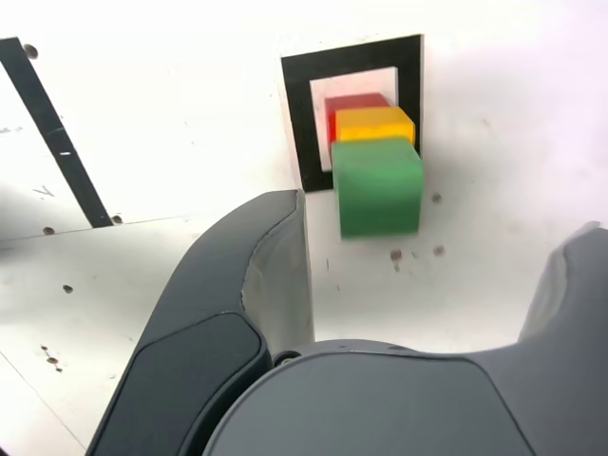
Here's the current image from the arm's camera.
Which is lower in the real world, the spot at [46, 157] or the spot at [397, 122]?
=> spot at [46, 157]
